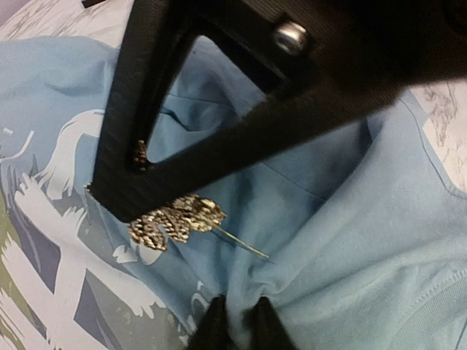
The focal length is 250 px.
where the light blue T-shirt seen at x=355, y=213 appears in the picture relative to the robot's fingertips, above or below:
above
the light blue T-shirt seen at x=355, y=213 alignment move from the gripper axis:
right by 5.1 centimetres, up by 3.2 centimetres
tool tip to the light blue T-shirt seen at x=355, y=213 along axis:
2.2 centimetres
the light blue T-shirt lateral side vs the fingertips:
right
